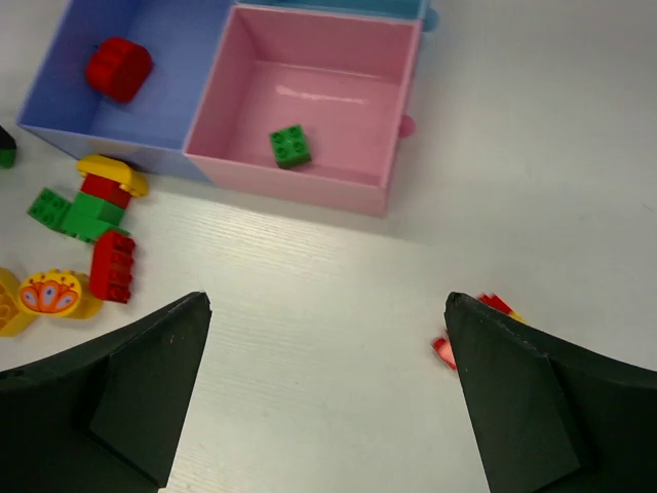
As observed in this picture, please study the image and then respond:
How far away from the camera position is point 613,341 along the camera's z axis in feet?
1.028

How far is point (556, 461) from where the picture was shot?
0.076 m

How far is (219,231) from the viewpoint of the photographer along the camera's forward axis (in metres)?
0.382

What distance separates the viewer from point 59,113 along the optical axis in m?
0.388

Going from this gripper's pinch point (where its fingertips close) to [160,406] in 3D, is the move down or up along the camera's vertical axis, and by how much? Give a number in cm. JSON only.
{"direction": "down", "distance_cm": 2.3}

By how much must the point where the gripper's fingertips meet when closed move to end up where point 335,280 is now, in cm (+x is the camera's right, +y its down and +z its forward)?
(0.9, 1.1, 20.6)

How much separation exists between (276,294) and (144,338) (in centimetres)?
26.0

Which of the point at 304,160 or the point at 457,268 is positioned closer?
the point at 457,268

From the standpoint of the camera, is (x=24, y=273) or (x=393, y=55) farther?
(x=24, y=273)

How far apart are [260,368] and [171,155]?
7.68 inches

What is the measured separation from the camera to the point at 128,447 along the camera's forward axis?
0.092m

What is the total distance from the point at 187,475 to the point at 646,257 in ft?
1.364

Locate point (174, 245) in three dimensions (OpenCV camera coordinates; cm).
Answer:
(-14.4, 0.1, 38.4)

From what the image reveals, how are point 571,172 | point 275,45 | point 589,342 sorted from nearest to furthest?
point 589,342
point 571,172
point 275,45

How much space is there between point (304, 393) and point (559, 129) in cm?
32.4

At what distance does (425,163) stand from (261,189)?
0.152m

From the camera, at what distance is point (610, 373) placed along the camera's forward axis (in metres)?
0.072

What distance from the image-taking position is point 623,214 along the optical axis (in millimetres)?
336

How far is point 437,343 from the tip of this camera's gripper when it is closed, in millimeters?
191

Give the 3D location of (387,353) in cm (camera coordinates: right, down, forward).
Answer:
(5.2, 9.0, 33.4)

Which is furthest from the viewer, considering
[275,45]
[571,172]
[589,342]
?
[275,45]

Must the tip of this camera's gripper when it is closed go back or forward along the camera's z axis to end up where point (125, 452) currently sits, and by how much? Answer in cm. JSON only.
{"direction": "back", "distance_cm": 5.9}

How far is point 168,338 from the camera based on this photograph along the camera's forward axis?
0.375 feet

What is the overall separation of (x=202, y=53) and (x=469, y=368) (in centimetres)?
43.2

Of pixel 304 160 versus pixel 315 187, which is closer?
pixel 315 187

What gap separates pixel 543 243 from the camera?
33.9 cm

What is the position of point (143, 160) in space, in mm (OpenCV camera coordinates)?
(-168, -78, 373)
